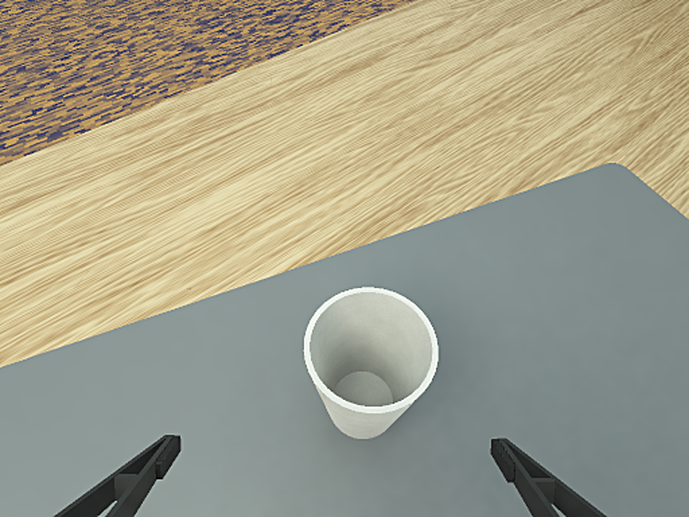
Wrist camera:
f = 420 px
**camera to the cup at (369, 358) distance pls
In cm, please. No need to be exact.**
29 centimetres

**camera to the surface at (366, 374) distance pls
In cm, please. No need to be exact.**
31 centimetres

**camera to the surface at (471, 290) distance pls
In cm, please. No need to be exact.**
36 centimetres

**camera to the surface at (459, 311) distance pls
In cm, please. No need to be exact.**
34 centimetres

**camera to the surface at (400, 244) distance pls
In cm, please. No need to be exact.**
38 centimetres

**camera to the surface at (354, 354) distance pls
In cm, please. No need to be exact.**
29 centimetres

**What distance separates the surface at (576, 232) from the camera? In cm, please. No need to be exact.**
40 centimetres

